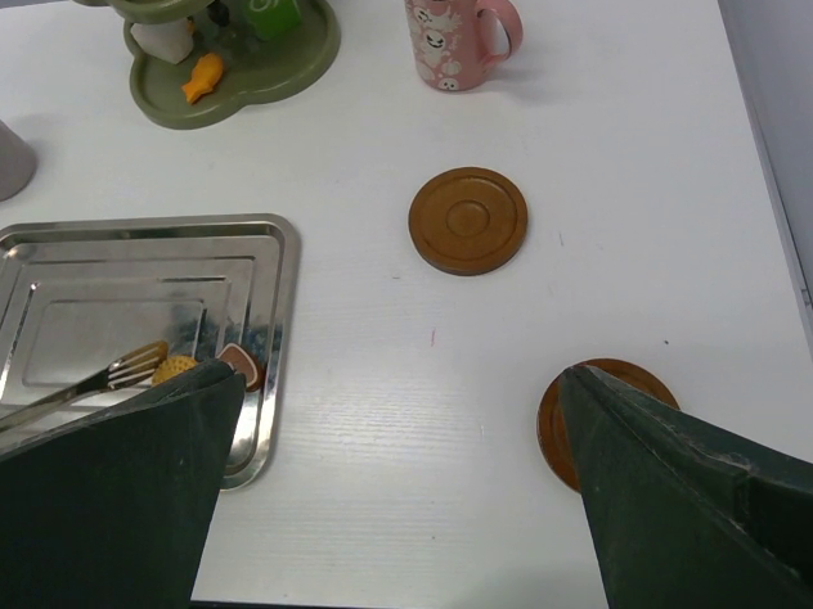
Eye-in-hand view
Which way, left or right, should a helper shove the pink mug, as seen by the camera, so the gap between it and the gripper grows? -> right
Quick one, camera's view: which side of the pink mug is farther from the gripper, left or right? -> right
